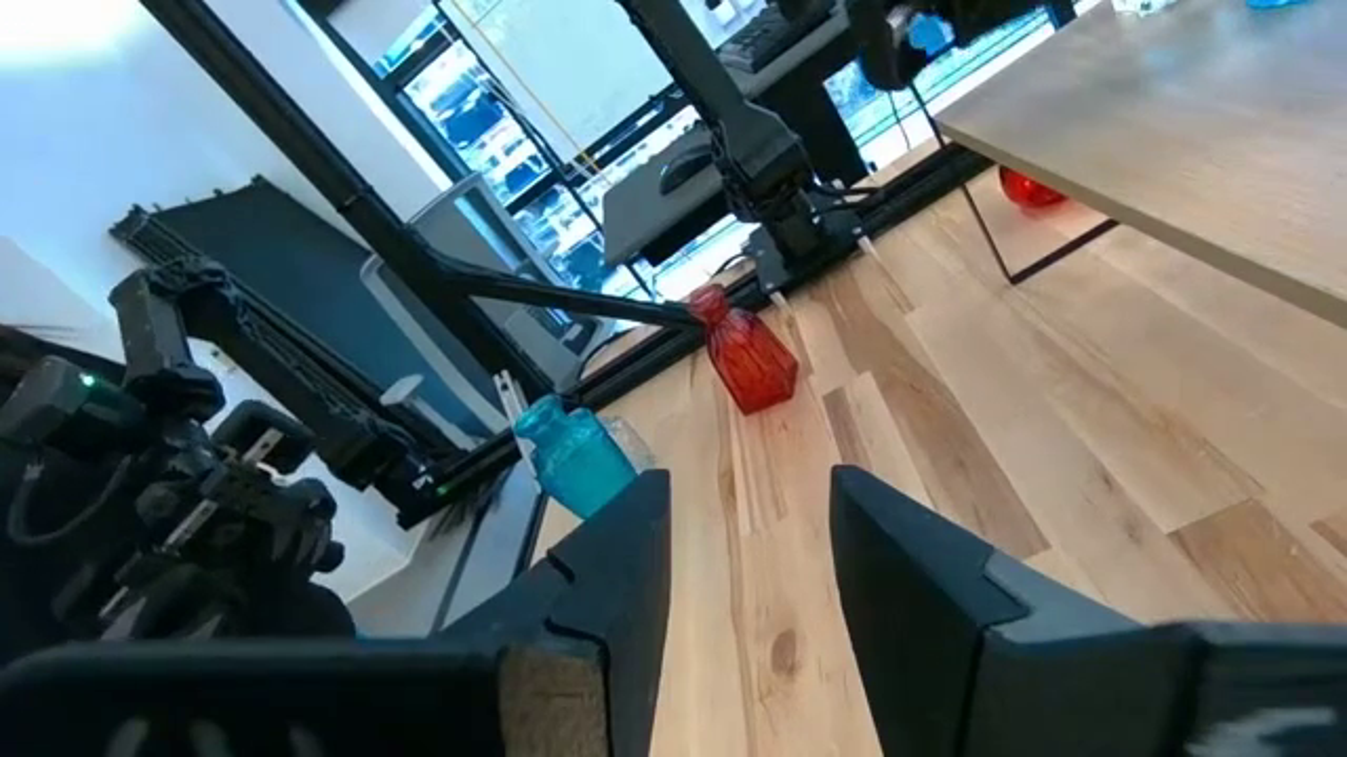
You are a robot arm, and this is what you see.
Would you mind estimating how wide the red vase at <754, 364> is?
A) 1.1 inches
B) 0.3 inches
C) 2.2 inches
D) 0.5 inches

C)

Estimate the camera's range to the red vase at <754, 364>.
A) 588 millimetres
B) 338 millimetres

A)

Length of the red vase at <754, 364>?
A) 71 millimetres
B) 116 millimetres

B)

